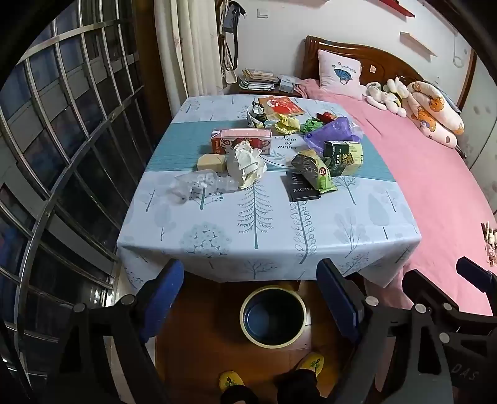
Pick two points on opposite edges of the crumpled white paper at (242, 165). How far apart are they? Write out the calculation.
True size ~ 8.3 cm
Edges: (229, 175), (261, 151)
Apparent size = sqrt((261 - 229)**2 + (175 - 151)**2) = 40 px
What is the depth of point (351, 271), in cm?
40.7
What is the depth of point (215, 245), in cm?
30.8
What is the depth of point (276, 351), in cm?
69.7
